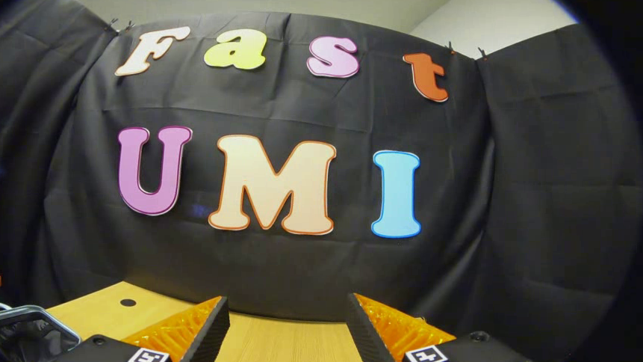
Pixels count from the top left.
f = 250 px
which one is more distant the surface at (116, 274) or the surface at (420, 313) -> surface at (420, 313)
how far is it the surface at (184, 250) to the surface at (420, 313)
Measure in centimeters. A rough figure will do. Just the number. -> 90
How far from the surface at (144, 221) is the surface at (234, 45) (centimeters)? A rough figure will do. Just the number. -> 78
